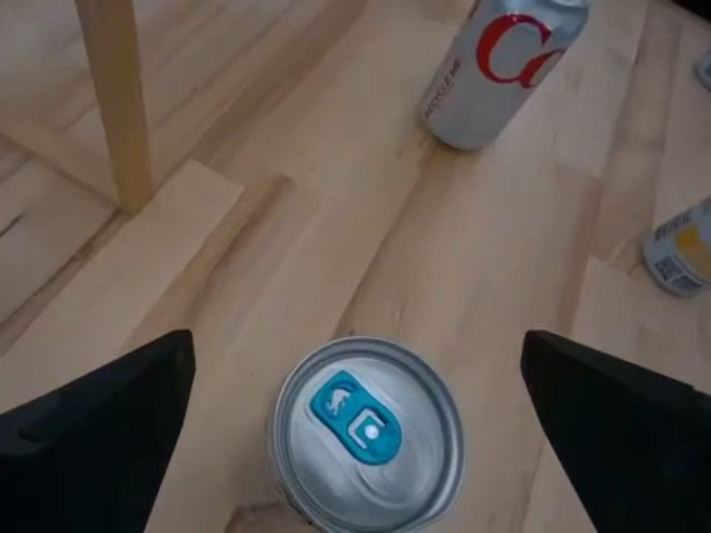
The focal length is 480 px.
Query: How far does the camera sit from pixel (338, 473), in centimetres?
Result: 12.0 cm
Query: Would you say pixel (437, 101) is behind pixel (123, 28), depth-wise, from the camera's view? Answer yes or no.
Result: yes
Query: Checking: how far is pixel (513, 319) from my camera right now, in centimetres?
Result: 32.0 cm
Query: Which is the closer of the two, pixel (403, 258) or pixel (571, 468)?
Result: pixel (571, 468)
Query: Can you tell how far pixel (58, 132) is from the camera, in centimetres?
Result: 28.2 cm
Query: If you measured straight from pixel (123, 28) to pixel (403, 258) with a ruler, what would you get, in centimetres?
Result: 20.2 cm
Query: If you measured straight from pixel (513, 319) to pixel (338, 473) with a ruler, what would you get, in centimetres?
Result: 22.7 cm
